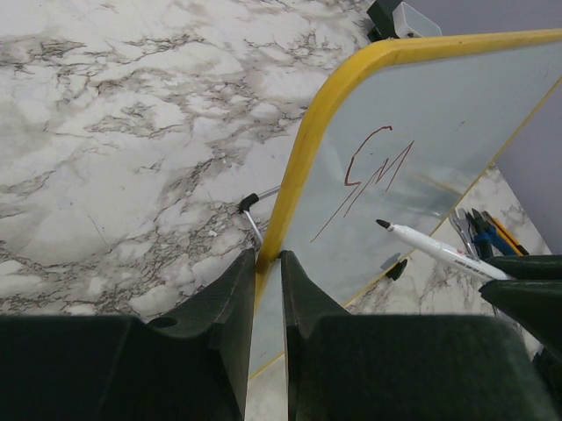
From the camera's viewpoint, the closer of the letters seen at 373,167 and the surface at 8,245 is the letters seen at 373,167.
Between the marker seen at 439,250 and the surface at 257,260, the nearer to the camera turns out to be the surface at 257,260.
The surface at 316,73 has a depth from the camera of 524 mm.
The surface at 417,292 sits 460 mm from the camera.
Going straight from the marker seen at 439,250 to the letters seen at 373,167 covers 58 mm.
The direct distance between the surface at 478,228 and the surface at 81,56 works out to 609 mm.
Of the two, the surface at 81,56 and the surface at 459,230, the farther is the surface at 459,230.
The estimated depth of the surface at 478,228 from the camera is 577 mm.
